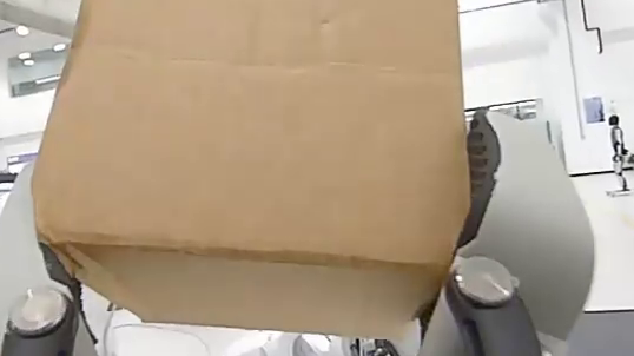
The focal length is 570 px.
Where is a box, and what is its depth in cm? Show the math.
Location: (249, 126)
Endpoints: (45, 131), (463, 129)
Size in pixels = sqrt((463 - 45)**2 + (131 - 129)**2) = 418 px
Physical size ~ 7.8 cm
Distance = focal length * physical size / size in pixels = 570 * 7.8 / 418 = 10.6 cm
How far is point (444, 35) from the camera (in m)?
0.11
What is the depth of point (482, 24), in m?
7.34
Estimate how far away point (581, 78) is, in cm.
678.9
